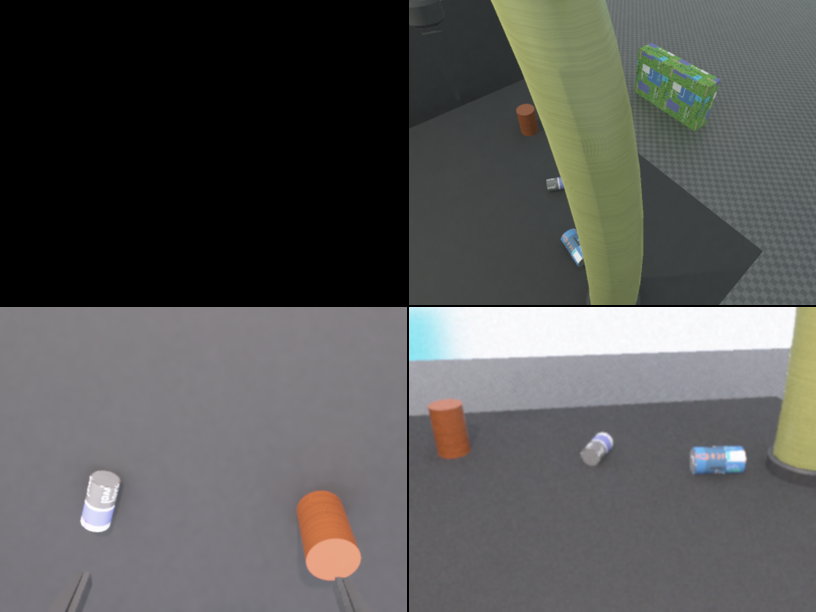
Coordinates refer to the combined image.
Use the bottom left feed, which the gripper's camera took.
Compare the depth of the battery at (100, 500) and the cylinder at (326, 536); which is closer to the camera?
The cylinder
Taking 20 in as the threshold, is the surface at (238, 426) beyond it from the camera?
No
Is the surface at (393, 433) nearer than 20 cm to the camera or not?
No
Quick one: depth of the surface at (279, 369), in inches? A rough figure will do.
Around 13 in
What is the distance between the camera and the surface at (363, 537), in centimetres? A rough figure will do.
Around 40 cm
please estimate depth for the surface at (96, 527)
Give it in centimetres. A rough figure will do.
Around 39 cm
